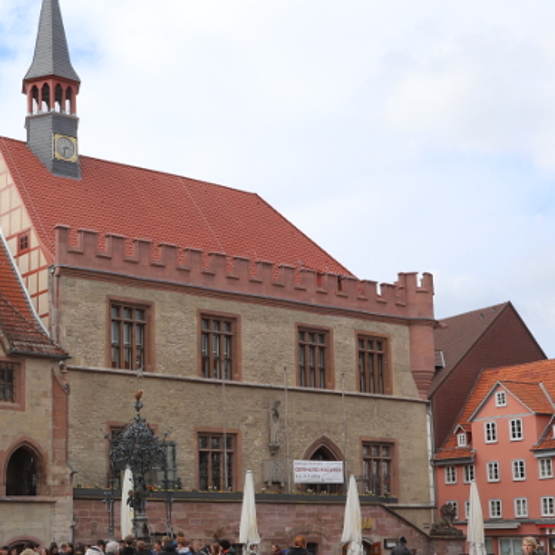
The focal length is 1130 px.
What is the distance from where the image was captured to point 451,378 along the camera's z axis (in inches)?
2258

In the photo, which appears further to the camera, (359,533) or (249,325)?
(249,325)

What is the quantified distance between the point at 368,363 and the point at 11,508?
60.1ft

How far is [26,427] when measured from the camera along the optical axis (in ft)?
112

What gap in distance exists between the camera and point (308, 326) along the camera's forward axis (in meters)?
44.7

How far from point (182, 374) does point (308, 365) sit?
6301 millimetres

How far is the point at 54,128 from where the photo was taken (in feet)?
146

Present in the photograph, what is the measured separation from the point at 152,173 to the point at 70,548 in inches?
1047

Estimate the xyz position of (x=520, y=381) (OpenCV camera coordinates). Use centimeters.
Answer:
(1199, 517, 5639)

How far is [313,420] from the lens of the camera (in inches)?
1714

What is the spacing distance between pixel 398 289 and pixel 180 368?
1215 centimetres

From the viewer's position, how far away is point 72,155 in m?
44.9

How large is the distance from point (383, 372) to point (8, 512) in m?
19.2

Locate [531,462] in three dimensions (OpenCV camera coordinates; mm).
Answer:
(11959, 8688, 53424)

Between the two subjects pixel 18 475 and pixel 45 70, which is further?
pixel 45 70

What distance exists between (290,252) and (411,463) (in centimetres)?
1033

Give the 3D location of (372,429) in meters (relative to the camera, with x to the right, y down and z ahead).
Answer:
(3.86, 6.15, 45.76)

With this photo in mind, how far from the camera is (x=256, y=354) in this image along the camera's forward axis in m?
42.8

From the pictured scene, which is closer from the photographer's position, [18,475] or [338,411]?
[18,475]

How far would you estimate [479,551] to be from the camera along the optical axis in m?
38.5

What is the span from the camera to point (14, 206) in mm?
41543
